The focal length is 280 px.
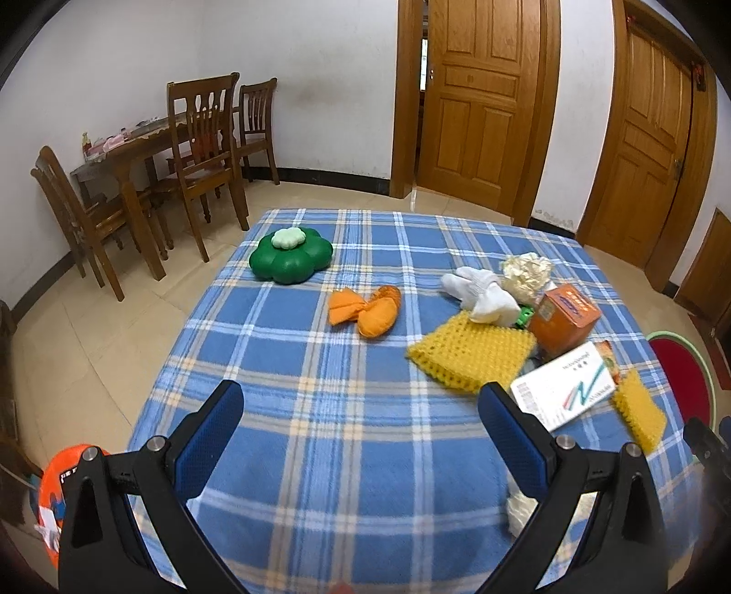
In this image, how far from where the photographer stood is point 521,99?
1227 millimetres

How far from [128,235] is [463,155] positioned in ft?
8.795

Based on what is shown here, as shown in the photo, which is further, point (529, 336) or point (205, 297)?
point (205, 297)

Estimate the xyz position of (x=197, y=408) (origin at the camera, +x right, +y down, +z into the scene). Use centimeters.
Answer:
(-13.1, 8.5, 18.5)

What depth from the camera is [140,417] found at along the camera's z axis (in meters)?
0.169

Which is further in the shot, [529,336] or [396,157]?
[396,157]

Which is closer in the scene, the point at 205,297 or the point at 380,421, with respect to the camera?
the point at 380,421

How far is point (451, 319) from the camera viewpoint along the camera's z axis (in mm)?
243

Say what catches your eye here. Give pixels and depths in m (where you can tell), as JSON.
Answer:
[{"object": "green flower-shaped case", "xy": [291, 256], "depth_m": 0.290}, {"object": "orange bucket", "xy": [55, 485]}, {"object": "orange cloth toy", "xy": [368, 311], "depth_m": 0.239}, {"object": "blue plaid table", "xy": [347, 411], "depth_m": 0.193}]

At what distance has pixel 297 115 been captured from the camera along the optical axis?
68.54 inches

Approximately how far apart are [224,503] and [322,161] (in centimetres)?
218.6

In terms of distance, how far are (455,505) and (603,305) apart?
32.7 centimetres

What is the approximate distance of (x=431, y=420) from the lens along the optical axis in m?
0.186

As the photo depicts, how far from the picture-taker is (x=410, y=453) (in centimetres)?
16.8

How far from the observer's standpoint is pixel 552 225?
4.880ft

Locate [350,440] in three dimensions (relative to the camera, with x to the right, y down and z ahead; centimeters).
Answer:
(-0.8, 9.4, 17.6)

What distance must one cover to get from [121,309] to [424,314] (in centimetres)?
154.6

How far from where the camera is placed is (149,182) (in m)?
1.797
